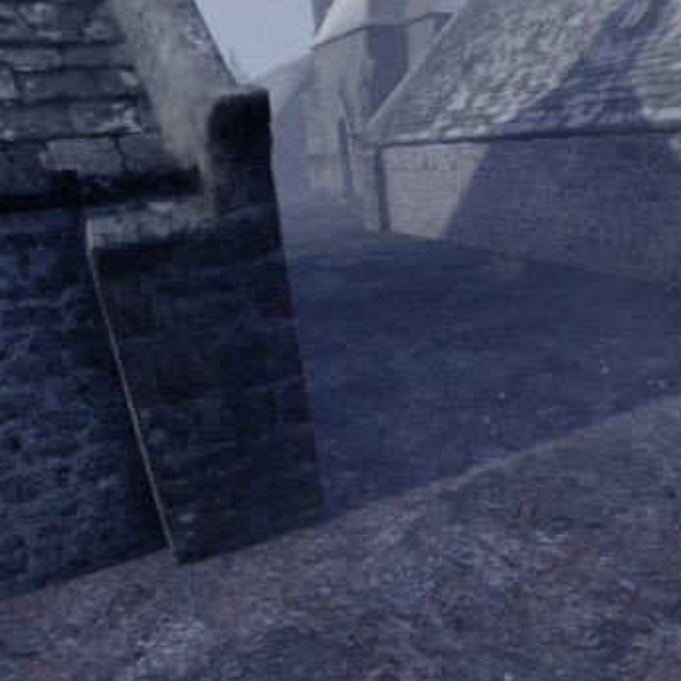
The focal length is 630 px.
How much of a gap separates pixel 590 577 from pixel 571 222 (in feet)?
37.2

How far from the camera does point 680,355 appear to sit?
808 cm

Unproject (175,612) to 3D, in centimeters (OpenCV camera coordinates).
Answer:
(-116, 196, 450)

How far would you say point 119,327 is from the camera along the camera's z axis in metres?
4.53

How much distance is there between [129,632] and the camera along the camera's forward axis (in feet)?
14.3

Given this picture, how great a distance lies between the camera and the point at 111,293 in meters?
4.47

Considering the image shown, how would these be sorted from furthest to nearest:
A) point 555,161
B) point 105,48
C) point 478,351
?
point 555,161
point 478,351
point 105,48

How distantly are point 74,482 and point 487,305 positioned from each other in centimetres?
842

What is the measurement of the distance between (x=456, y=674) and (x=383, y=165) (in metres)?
20.7

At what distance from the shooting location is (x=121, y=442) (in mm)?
5026

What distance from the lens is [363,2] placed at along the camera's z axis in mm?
31360

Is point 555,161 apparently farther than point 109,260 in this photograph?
Yes

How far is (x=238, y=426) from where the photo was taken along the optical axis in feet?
16.1

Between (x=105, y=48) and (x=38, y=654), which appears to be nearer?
(x=38, y=654)

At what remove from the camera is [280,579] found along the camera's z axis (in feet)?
15.4

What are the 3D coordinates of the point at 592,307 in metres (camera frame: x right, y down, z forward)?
(4.46, -0.56, 10.79)

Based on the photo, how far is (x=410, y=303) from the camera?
1249 cm

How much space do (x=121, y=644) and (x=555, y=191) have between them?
13.1 metres

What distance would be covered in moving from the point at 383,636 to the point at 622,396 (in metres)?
4.53

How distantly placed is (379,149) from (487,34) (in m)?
4.84

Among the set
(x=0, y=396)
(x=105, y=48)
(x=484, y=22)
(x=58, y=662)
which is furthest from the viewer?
(x=484, y=22)

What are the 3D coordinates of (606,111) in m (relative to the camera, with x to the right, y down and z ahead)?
(5.35, -4.48, 12.67)

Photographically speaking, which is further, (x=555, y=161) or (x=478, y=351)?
(x=555, y=161)
